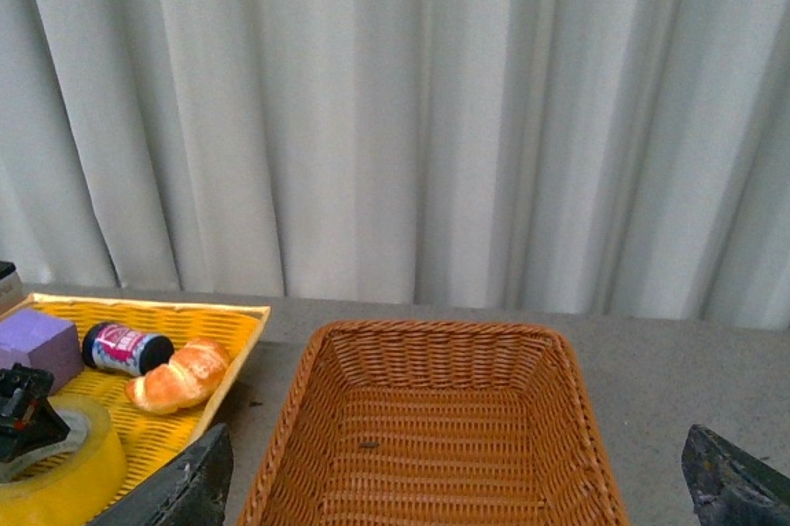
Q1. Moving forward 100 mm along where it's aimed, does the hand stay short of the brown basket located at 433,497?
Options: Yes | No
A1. Yes

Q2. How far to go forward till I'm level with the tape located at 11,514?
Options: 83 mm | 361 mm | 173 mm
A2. 173 mm

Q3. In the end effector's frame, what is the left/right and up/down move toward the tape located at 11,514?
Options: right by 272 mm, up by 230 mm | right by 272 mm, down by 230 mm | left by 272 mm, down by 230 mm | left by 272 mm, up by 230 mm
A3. left by 272 mm, down by 230 mm

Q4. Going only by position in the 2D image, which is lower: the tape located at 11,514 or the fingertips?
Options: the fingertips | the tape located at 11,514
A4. the tape located at 11,514

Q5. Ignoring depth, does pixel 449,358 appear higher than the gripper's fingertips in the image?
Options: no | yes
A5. yes

